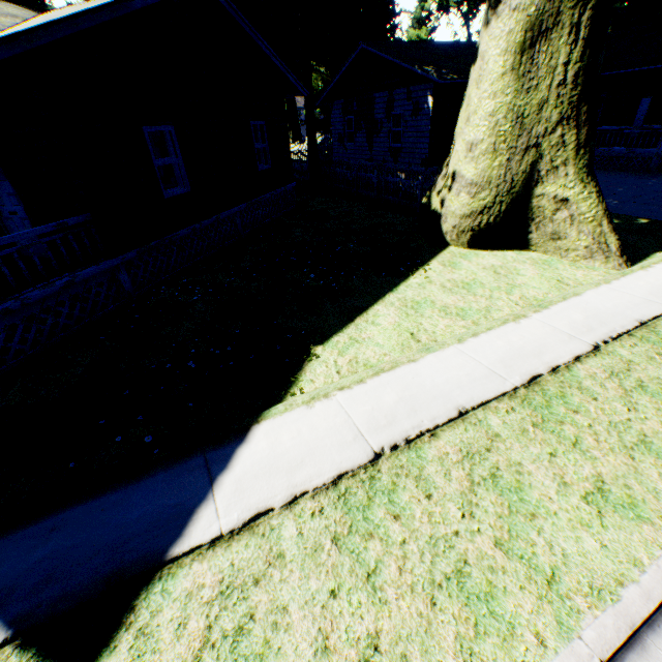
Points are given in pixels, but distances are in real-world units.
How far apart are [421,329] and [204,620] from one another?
4.94 metres

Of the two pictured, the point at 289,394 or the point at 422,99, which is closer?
the point at 289,394

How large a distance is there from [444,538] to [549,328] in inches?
167

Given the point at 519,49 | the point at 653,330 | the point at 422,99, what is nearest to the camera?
the point at 653,330

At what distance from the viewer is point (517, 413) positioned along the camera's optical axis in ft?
13.5

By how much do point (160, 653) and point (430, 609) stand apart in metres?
2.04

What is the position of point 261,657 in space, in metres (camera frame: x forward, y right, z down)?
(2.39, -0.50, 2.36)

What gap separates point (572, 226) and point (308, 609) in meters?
9.27

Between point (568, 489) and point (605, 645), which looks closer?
point (605, 645)

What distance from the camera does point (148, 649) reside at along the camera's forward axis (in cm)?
247

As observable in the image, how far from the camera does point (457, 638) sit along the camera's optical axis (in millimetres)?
2398

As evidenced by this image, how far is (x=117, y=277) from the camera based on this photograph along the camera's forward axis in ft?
25.3

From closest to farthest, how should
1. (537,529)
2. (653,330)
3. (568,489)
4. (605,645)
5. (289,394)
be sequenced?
(605,645), (537,529), (568,489), (289,394), (653,330)

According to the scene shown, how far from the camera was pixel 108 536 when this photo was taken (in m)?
3.21

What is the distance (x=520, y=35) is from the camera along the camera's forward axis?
23.7 feet

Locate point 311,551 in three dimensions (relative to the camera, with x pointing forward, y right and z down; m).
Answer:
(2.96, -0.17, 1.97)

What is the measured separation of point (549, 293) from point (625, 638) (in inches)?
234

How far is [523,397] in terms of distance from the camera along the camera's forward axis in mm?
4332

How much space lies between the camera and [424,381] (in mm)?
4746

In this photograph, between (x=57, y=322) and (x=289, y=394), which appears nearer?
(x=289, y=394)

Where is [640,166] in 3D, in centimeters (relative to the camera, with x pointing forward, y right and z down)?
(1866, 1746, -930)

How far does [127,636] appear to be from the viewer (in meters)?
2.54

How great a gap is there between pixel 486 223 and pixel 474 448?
7.04m
